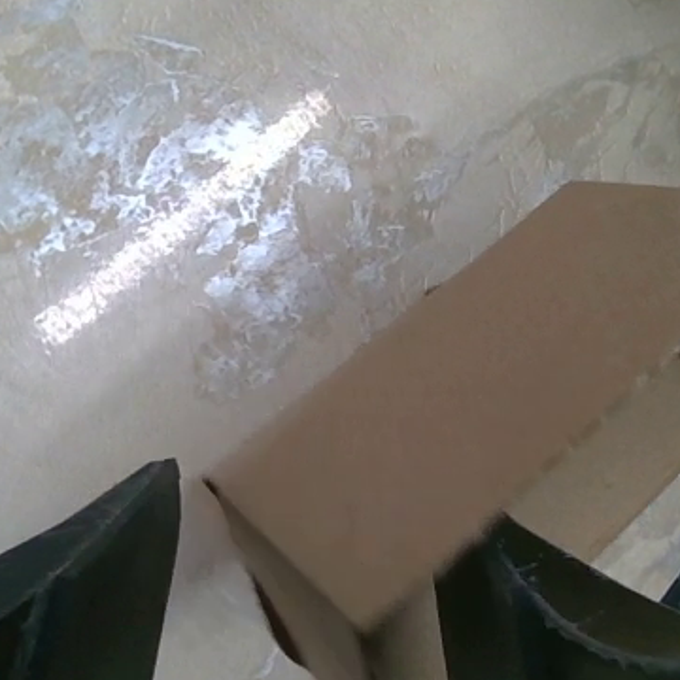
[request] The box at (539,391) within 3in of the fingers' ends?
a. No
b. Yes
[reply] b
